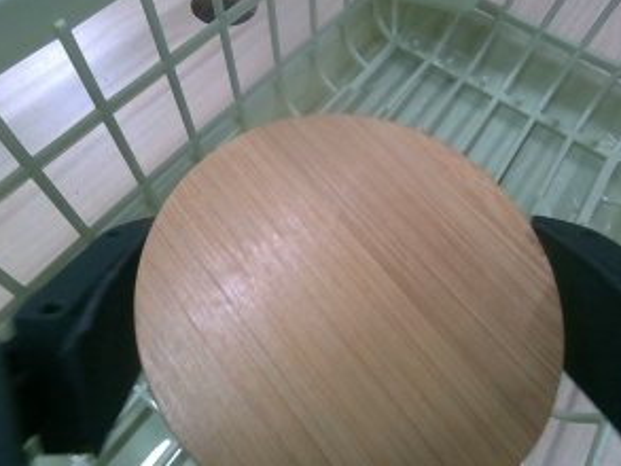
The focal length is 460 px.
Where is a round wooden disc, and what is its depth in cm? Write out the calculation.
Location: (348, 312)
Edges: (136, 291), (556, 291)
Apparent size = 556 - 136 = 420 px
Actual size: about 6.3 cm
Distance = focal length * actual size / apparent size = 460 * 6.3 / 420 = 6.9 cm
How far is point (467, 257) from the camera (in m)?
0.07
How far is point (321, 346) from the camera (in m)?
0.07
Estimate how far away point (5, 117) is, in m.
0.28
